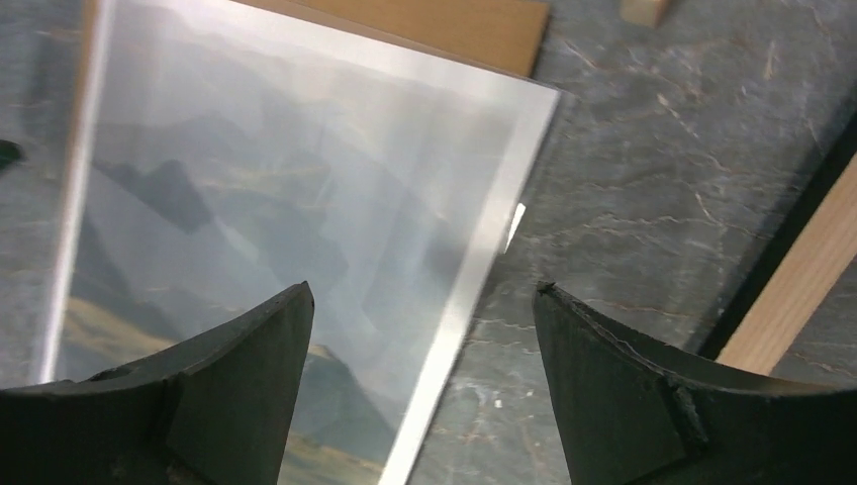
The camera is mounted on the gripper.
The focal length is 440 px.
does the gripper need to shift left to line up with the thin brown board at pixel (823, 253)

No.

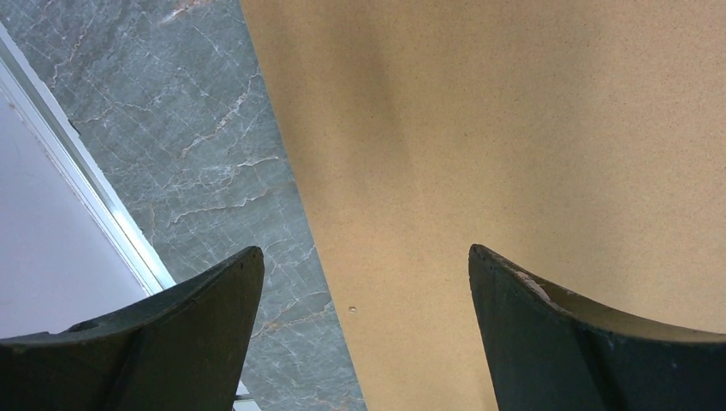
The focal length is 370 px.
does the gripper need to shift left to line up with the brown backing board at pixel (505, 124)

No.

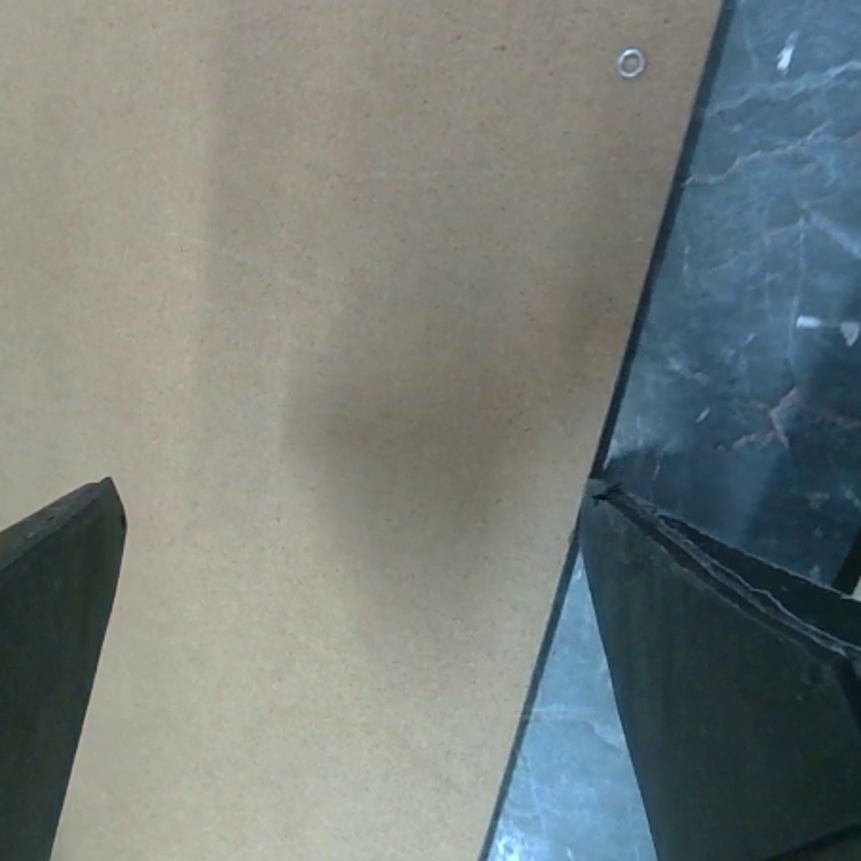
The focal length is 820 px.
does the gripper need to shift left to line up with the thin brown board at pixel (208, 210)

Yes.

